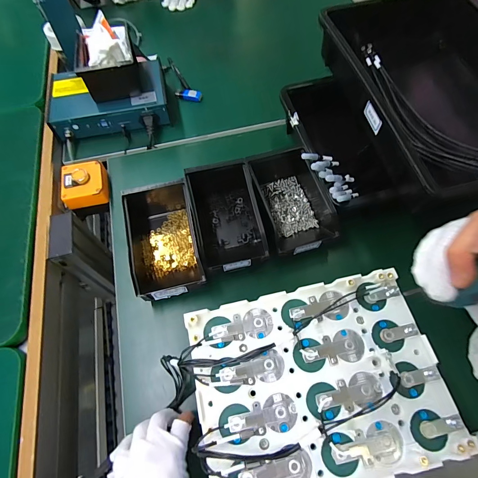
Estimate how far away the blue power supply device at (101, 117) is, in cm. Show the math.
Opposite edges: (47, 112), (166, 94)
Actual size ~ 25.2 cm
Size in the image = sqrt((166 - 47)**2 + (112 - 94)**2) = 120 px
Focal length ~ 310 px
Depth = focal length * actual size / size in the image = 310 * 25.2 / 120 = 65.1 cm
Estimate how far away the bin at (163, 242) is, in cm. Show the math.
Opposite edges: (149, 188), (173, 297)
Actual size ~ 18.0 cm
Size in the image = sqrt((173 - 149)**2 + (297 - 188)**2) = 112 px
Depth = focal length * actual size / size in the image = 310 * 18.0 / 112 = 49.8 cm
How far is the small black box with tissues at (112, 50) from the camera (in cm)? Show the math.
Opposite edges: (99, 10), (99, 103)
Actual size ~ 18.4 cm
Size in the image = 103 - 10 = 93 px
Depth = focal length * actual size / size in the image = 310 * 18.4 / 93 = 61.3 cm
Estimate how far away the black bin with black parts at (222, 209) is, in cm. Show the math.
Opposite edges: (211, 167), (238, 268)
Actual size ~ 17.4 cm
Size in the image = sqrt((238 - 211)**2 + (268 - 167)**2) = 105 px
Depth = focal length * actual size / size in the image = 310 * 17.4 / 105 = 51.4 cm
